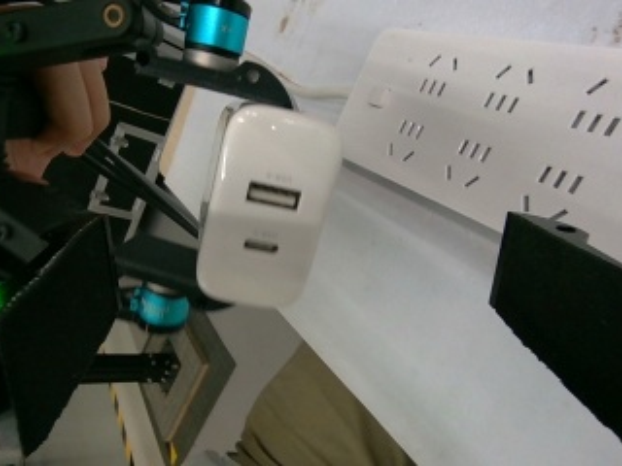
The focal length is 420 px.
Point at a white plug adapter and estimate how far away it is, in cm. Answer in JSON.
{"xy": [278, 150], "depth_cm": 9.4}
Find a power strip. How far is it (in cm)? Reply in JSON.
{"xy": [506, 125], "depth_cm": 19.9}
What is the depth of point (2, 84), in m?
0.124
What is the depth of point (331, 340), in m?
0.291
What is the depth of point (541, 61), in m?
0.192
